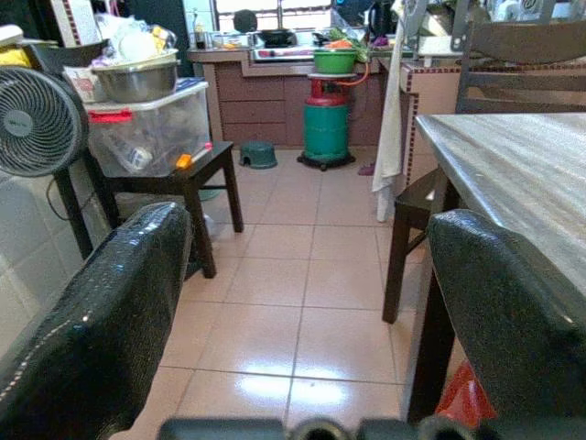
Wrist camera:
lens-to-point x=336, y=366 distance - 102 centimetres
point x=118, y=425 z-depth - 7 centimetres
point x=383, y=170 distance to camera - 152 centimetres
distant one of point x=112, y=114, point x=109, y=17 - point x=109, y=17
